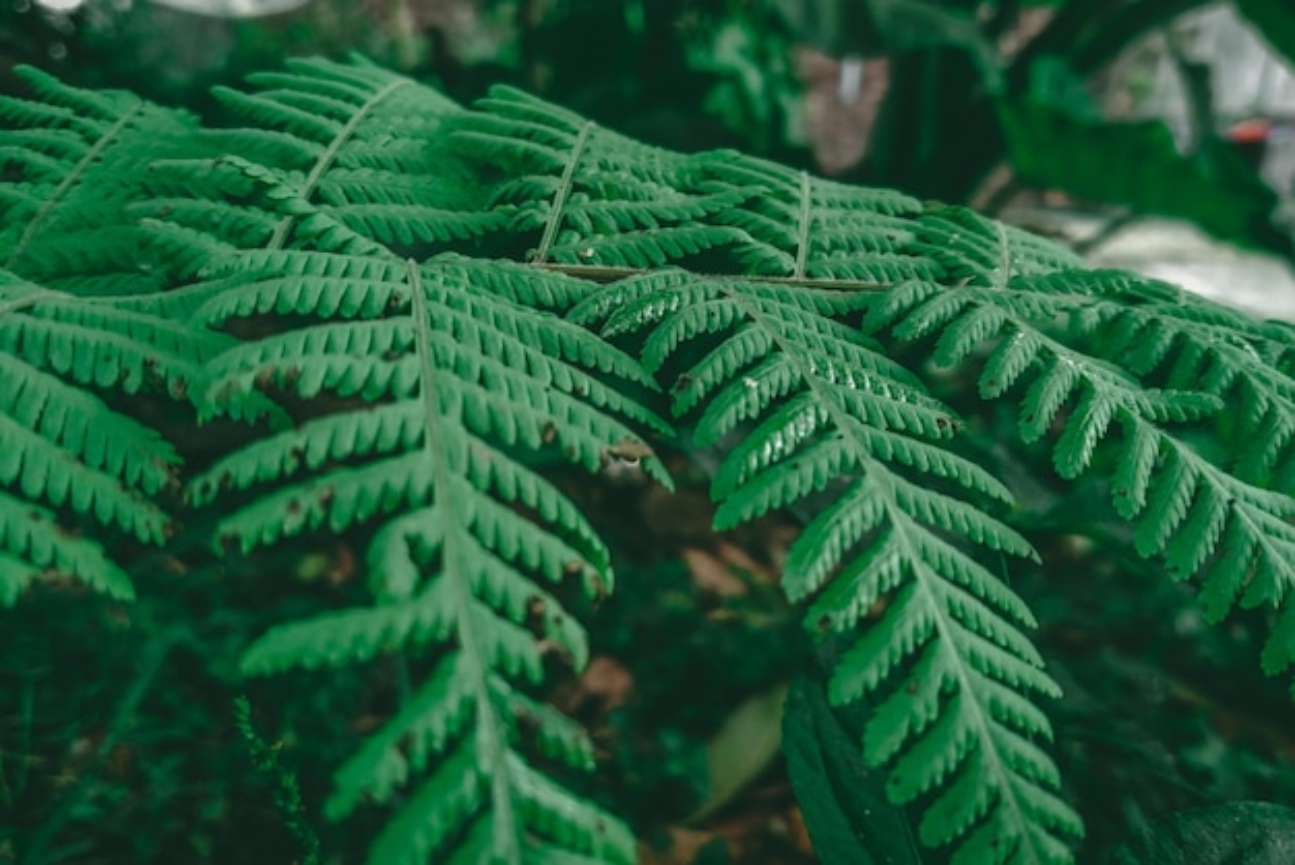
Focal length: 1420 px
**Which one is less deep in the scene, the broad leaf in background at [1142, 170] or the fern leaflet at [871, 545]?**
The fern leaflet

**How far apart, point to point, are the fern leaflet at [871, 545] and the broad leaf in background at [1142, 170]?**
Approximately 55.0cm

